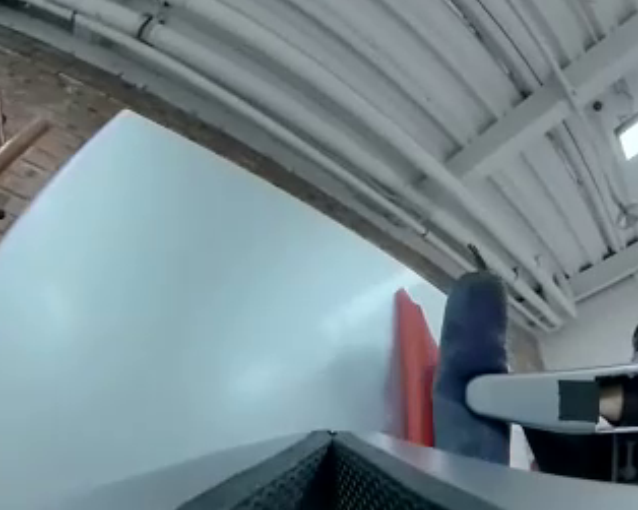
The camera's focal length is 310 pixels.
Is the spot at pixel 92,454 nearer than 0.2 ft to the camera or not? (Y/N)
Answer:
N
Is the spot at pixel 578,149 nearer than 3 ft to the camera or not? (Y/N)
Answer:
N
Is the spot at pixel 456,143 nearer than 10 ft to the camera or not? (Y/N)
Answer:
Y
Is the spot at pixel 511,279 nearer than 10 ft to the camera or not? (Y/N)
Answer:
Y
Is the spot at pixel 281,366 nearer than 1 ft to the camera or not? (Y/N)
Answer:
Y
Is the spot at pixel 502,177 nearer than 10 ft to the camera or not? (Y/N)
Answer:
Y
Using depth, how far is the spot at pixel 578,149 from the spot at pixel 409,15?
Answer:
Straight-line distance, the spot at pixel 578,149 to the spot at pixel 409,15: 4.2 ft.
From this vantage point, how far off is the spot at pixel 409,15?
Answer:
By my estimate, the spot at pixel 409,15 is 3.8 ft from the camera.
